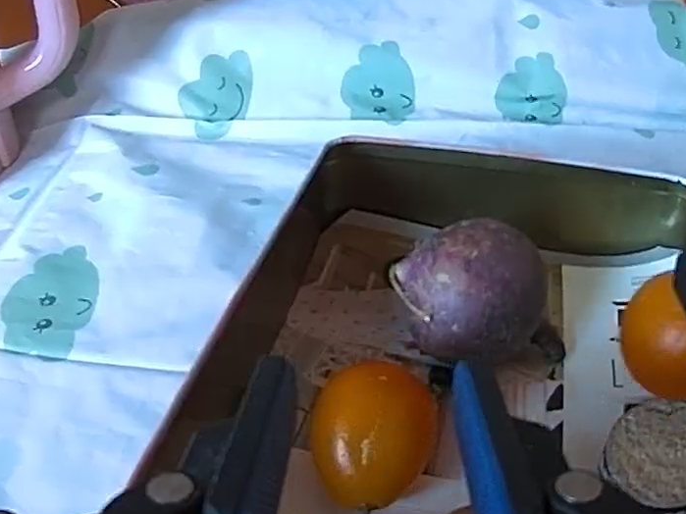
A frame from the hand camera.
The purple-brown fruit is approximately 0.04 metres in width.
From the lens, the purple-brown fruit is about 0.17 metres away.
